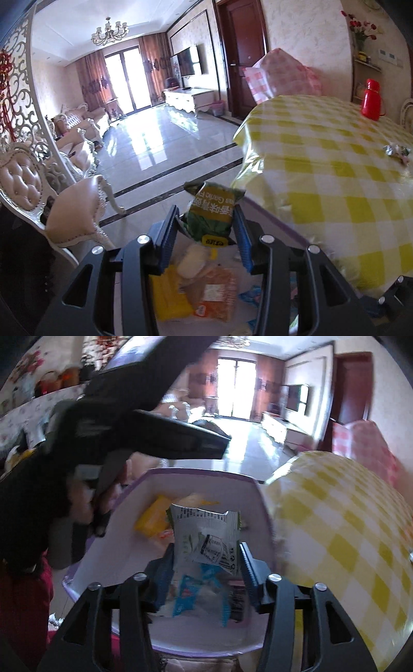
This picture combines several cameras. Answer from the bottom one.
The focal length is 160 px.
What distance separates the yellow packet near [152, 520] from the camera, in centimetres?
around 31.1 centimetres
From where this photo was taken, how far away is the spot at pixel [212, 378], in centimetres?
around 385.3 centimetres
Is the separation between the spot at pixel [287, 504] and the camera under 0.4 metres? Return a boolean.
true
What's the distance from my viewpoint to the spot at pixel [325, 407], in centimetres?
around 170.5 centimetres
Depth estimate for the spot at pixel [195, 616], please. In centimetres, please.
around 19.6 centimetres
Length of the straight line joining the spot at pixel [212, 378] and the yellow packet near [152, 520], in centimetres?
around 546.6 centimetres
